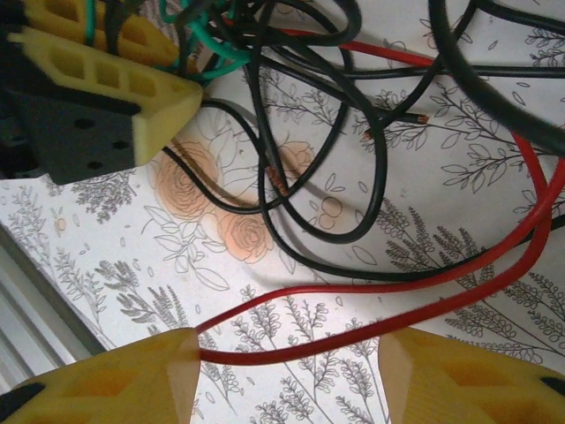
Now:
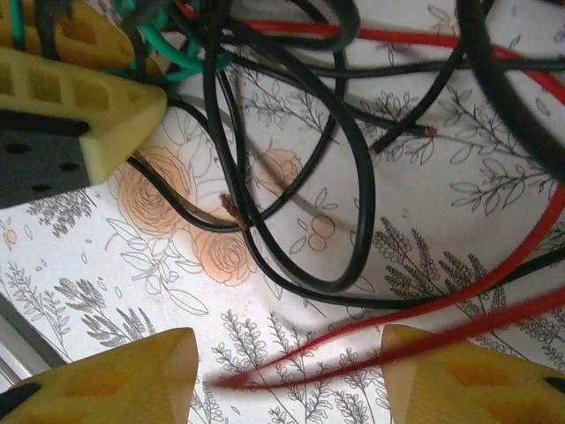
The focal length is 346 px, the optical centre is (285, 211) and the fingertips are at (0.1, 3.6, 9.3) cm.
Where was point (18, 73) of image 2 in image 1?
[87, 63]
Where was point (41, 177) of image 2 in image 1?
[96, 153]
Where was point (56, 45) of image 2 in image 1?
[118, 44]
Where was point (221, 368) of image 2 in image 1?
[238, 340]
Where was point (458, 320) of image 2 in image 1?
[452, 291]
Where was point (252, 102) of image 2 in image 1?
[272, 101]
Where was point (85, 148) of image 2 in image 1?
[135, 127]
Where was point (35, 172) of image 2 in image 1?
[93, 149]
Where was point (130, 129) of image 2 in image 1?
[172, 113]
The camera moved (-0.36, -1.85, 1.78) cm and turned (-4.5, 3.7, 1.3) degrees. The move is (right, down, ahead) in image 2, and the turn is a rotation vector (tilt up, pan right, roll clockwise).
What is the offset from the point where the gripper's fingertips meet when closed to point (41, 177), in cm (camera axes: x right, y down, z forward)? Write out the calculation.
In image 1: (96, 153)
Lens distortion: small
Corrected for the turn = (96, 153) rotated by (4.5, -3.7, -1.3) degrees = (61, 127)
Parallax in y = 127 - 177 = -50 px
Pixels from centre = 127 - 211 = -84 px
Depth = (focal length * move down - pixels from centre * move ahead) / parallax = (346 * (-1.85) - (-84) * 1.78) / (-50) = (-640.1 - (-149.52)) / (-50) = -490.58 / (-50) = 9.8 cm
Right of the camera = (x - centre x) * depth / focal length = (41 - 285) * 9.8 / 346 = -6.9 cm
Down from the camera = (y - centre y) * depth / focal length = (177 - 211) * 9.8 / 346 = -1.0 cm
From the fingertips = (right, down, depth) - fingertips = (-6.9, -1.0, 9.8) - (0.1, 3.6, 9.3) = (-7.0, -4.6, 0.5) cm
If I closed now, would that point be between the fingertips? no
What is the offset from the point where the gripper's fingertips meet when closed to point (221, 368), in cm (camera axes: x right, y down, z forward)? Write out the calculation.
In image 1: (238, 340)
Lens distortion: small
Corrected for the turn = (238, 340) rotated by (4.5, -3.7, -1.3) degrees = (219, 312)
Parallax in y = 312 - 368 = -56 px
Pixels from centre = 312 - 211 = 101 px
Depth = (focal length * move down - pixels from centre * move ahead) / parallax = (346 * (-1.85) - 101 * 1.78) / (-56) = (-640.1 - 179.78) / (-56) = -819.88 / (-56) = 14.6 cm
Right of the camera = (x - centre x) * depth / focal length = (221 - 285) * 14.6 / 346 = -2.7 cm
Down from the camera = (y - centre y) * depth / focal length = (368 - 211) * 14.6 / 346 = 6.6 cm
From the fingertips = (right, down, depth) - fingertips = (-2.7, 6.6, 14.6) - (0.1, 3.6, 9.3) = (-2.8, 3.0, 5.3) cm
If I closed now, would that point be between the fingertips? no
